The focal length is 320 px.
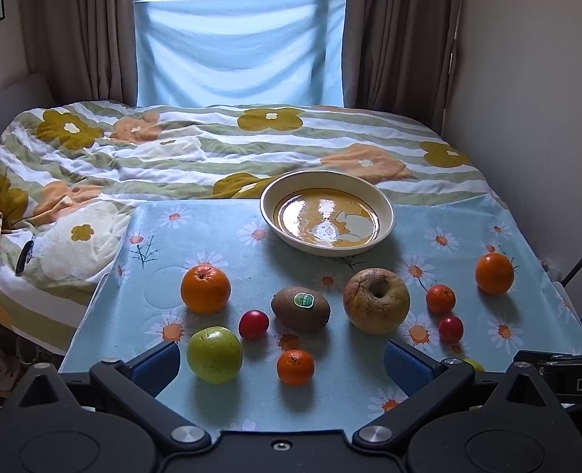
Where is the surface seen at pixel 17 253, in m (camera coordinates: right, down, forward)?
(-0.766, 0.021, 0.645)

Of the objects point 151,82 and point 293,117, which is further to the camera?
point 151,82

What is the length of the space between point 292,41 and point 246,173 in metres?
0.978

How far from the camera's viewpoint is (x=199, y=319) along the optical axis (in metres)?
0.341

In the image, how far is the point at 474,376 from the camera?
8.2 centimetres

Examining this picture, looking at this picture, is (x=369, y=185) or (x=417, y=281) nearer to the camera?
(x=417, y=281)

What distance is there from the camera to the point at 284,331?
334 mm

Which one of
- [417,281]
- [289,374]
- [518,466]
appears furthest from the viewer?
[417,281]

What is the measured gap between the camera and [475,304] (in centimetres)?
36.9

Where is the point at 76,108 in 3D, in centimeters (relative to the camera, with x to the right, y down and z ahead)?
(-98.8, -63.4, 115.4)

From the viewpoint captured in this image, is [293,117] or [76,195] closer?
[76,195]

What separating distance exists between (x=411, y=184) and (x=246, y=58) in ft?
3.665

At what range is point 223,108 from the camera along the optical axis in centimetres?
129.5

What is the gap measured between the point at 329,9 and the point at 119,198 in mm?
1347

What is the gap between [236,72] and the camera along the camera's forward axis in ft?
4.938

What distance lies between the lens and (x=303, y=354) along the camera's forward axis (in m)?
0.288

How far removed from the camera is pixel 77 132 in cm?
103.8

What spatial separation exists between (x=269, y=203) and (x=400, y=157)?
75.5cm

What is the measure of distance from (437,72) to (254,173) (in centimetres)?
114.2

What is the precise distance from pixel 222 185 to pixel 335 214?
1.611ft

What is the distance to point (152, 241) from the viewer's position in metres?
0.436

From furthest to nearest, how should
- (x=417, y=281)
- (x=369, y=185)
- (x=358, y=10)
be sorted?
(x=358, y=10) → (x=369, y=185) → (x=417, y=281)

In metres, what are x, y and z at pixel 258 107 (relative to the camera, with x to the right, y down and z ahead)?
(-0.140, -0.585, 1.344)
